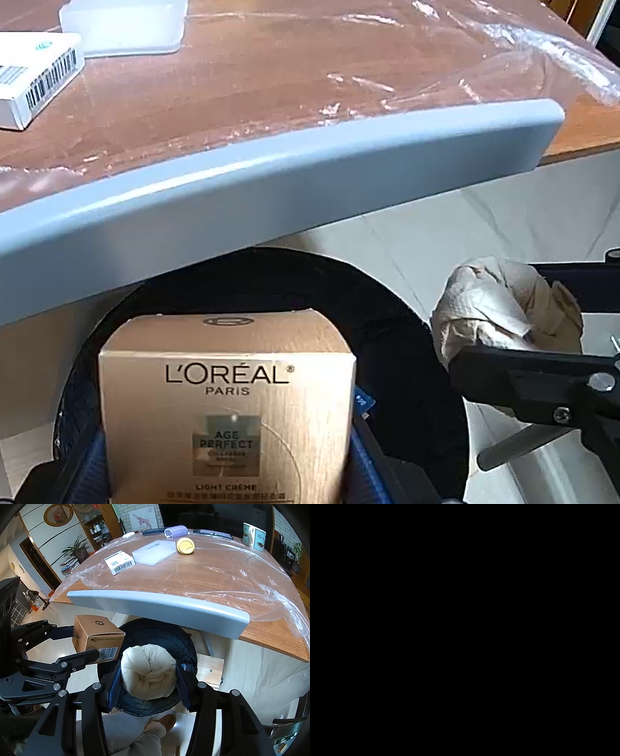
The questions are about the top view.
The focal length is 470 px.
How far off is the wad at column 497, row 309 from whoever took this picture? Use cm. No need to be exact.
13 cm

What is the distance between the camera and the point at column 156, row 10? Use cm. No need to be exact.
18 cm

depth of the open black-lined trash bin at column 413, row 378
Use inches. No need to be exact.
12 in

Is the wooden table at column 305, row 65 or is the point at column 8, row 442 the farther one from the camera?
The point at column 8, row 442

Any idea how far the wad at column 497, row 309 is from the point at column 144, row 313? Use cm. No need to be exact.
21 cm

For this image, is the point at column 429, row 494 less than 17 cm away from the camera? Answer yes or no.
Yes

